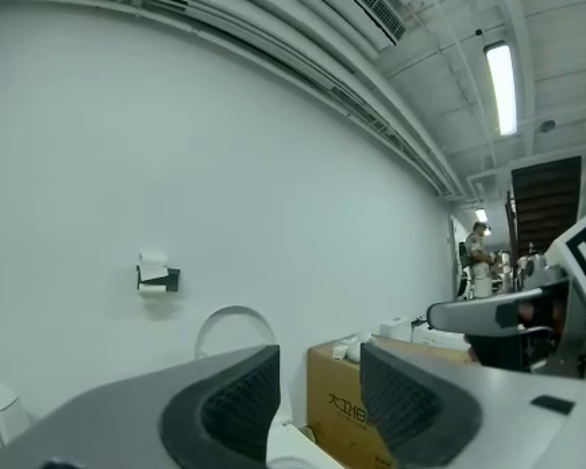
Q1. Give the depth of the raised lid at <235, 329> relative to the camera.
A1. Approximately 0.77 metres.

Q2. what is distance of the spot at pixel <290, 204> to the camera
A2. Approximately 1.26 metres.

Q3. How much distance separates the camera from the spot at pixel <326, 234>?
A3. Approximately 1.40 metres.

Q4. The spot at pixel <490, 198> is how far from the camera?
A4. Approximately 3.10 metres.

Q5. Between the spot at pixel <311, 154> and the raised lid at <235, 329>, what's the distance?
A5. Approximately 1.23 metres.

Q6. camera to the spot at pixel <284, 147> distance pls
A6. Approximately 1.29 metres.

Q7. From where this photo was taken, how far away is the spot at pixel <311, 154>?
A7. Approximately 1.43 metres.

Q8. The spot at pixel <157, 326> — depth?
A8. Approximately 0.75 metres.

